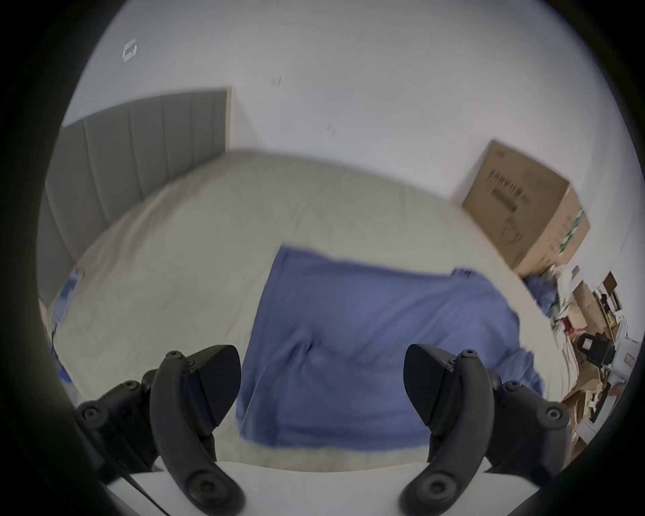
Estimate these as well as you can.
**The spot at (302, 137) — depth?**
89.3 cm

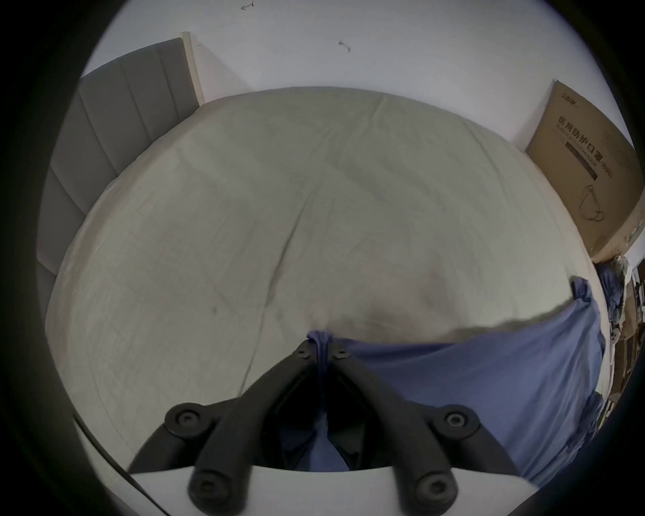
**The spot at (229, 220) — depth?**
16.2 cm

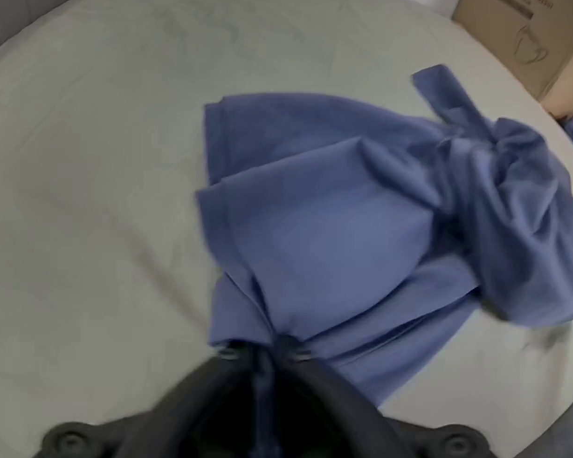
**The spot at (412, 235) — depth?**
15.8 cm

